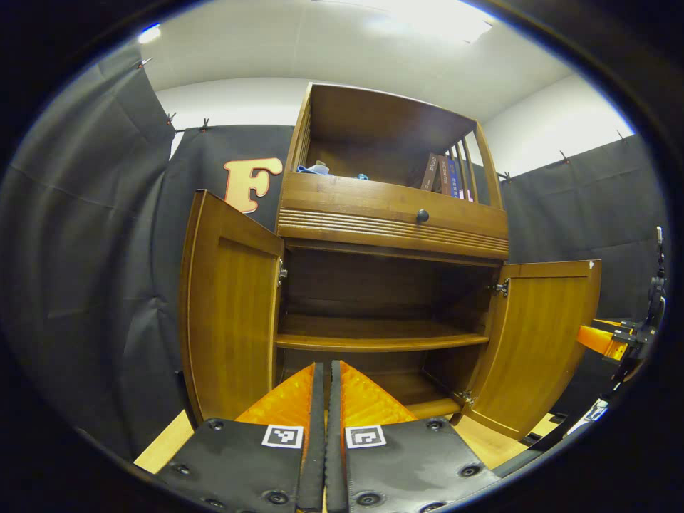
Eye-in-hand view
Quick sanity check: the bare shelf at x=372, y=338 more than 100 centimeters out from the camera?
no
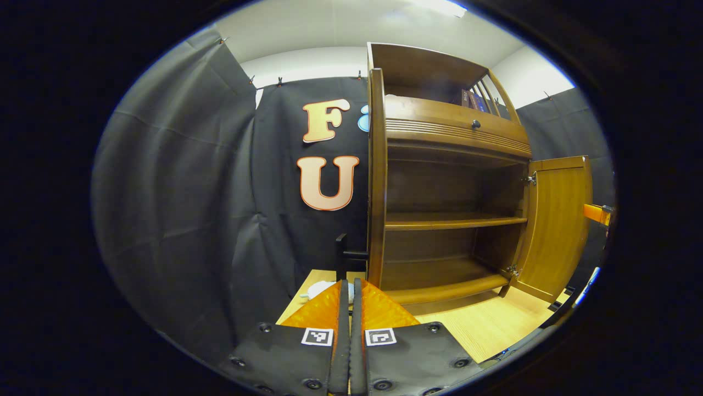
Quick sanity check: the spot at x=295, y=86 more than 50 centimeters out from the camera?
yes
